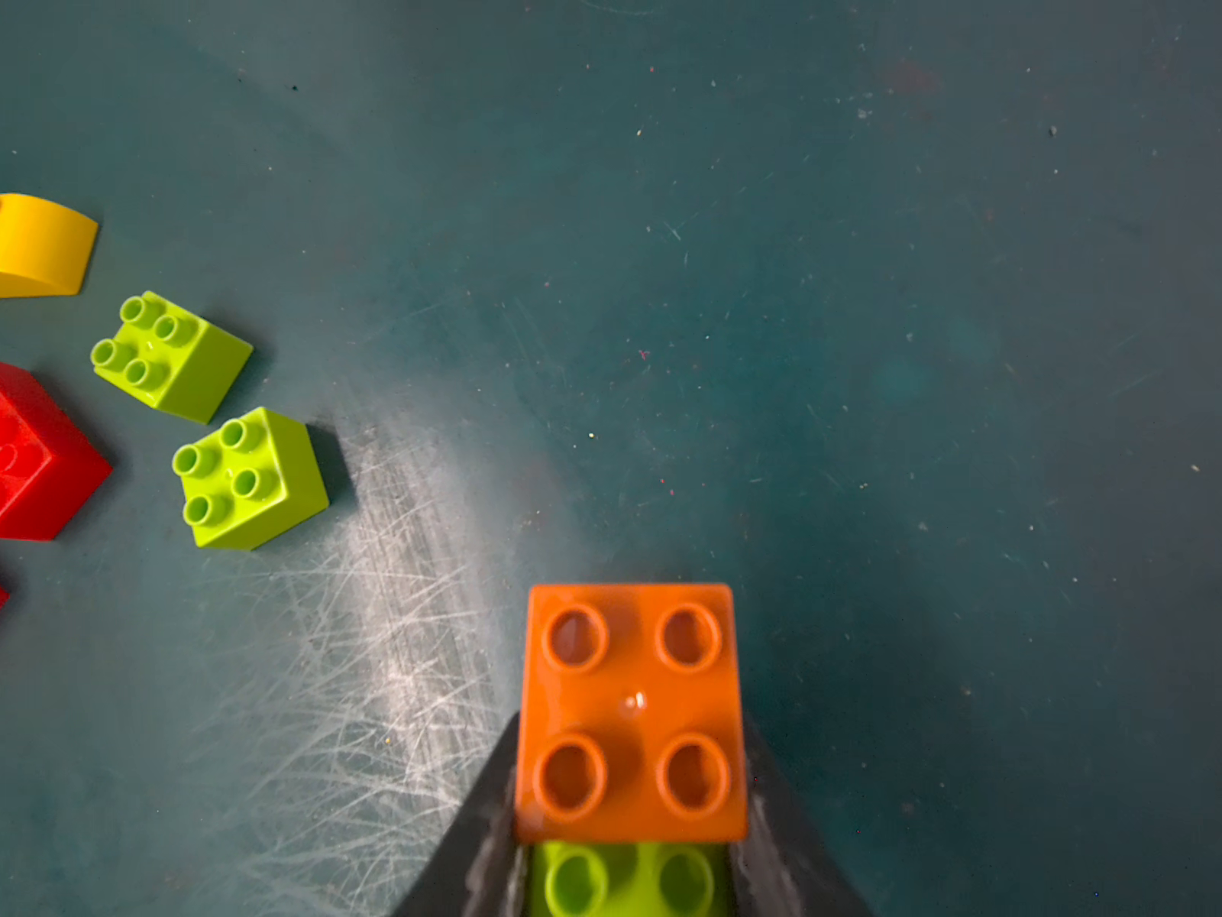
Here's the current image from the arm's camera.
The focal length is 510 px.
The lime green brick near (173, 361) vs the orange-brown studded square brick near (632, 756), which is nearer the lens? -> The orange-brown studded square brick is closer.
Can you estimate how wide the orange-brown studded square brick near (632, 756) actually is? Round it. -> About 3 cm, judging by the image.
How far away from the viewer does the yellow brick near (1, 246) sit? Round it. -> Somewhere near 20 cm.
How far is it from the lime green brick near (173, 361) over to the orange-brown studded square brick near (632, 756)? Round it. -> Approximately 20 cm.
